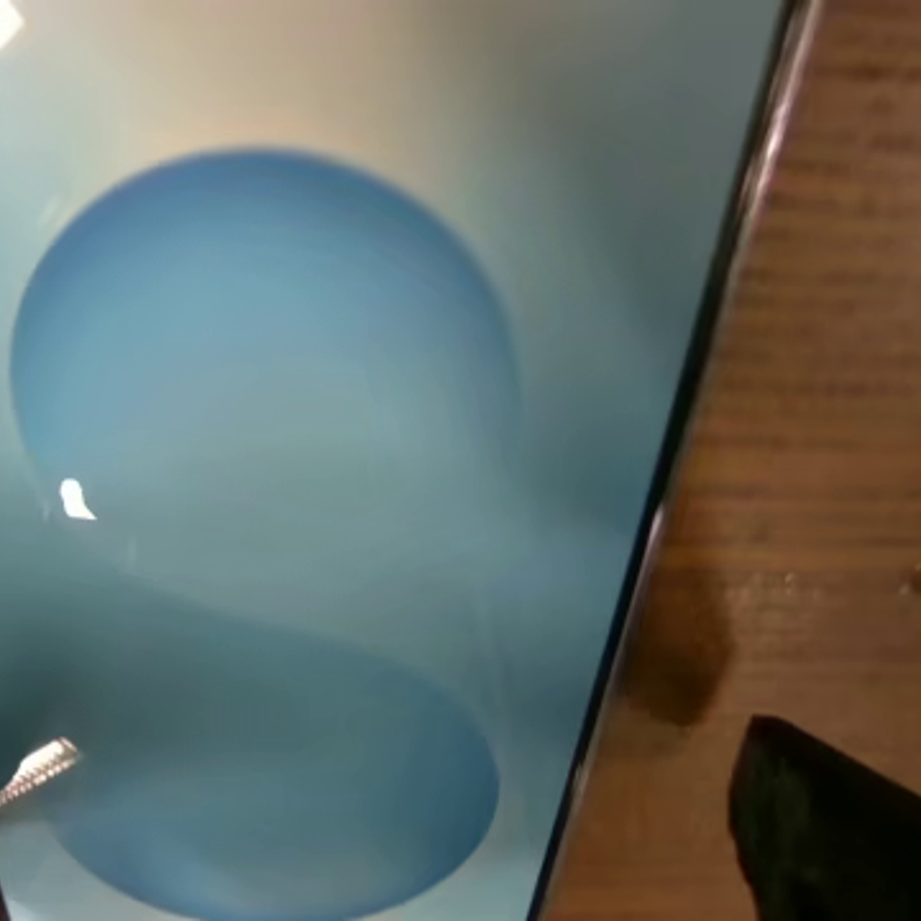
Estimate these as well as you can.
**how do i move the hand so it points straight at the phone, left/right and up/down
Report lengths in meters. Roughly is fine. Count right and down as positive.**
-0.01, -0.06

